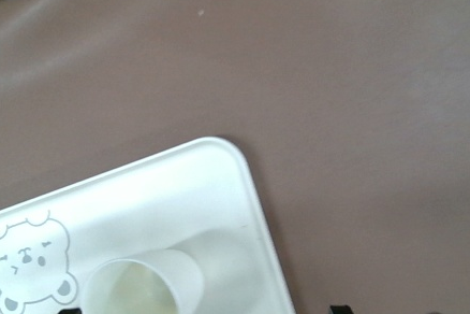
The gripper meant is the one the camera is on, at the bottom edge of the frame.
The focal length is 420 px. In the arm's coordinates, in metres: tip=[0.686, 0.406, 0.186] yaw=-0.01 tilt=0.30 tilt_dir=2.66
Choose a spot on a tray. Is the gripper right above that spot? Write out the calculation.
Tray: at (24, 257)
Spot straight below the gripper: (277, 238)
Offset right in the picture ≈ -0.247 m
Offset up in the picture ≈ -0.026 m
Picture right, in the arm's axes = (cos(yaw), sin(yaw)) = (cos(-0.01), sin(-0.01)) = (1.000, -0.010)
Picture up, in the arm's axes = (-sin(yaw), cos(yaw)) = (0.010, 1.000)
Move = offset right * picture right + offset up * picture up = -0.247 * (1.000, -0.010) + (-0.026) * (0.010, 1.000) = (-0.247, -0.024) m
New position = tip + move = (0.686, 0.406) + (-0.247, -0.024) = (0.439, 0.382) m
Length of the move = sqrt((-0.247)^2 + (-0.024)^2) = 0.248 m
Lined up (within 0.02 m)? 0.248 >= 0.02, so no
